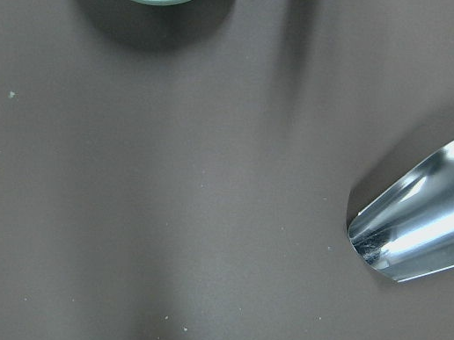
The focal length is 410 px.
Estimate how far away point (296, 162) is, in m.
0.34
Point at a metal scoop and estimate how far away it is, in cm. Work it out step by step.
Position in the image: (421, 229)
Edges: (411, 170), (440, 270)
Span in pixels = sqrt((440 - 411)**2 + (270 - 170)**2) = 104 px
Real span ~ 8.9 cm
Distance = focal length * real span / span in pixels = 410 * 8.9 / 104 = 35.1 cm
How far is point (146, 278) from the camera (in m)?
0.35
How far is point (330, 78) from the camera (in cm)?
33.7
